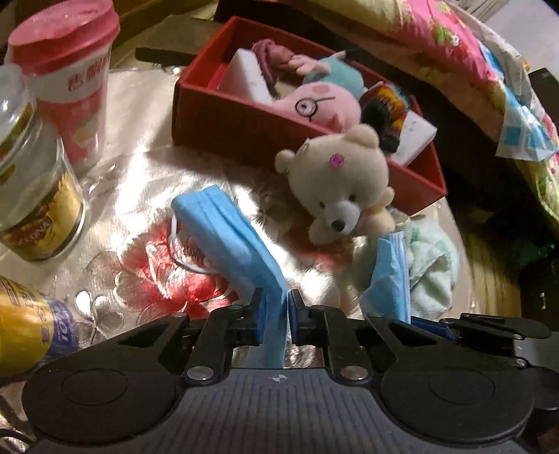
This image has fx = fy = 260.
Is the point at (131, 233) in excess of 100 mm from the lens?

Yes

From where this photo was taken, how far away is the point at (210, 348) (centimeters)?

6.9

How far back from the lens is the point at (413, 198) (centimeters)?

25.1

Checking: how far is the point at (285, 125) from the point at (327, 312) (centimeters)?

15.1

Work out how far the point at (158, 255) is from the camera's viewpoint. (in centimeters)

18.0

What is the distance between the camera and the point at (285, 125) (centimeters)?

19.3

